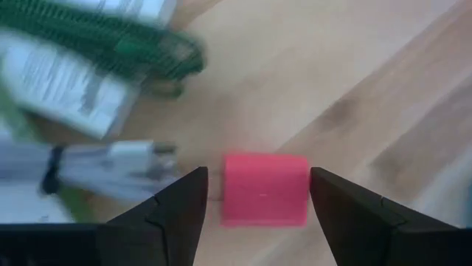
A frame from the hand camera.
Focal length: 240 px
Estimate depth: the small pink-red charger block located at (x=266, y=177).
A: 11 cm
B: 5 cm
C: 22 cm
A
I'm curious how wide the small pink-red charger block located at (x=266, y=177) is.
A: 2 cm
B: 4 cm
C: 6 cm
B
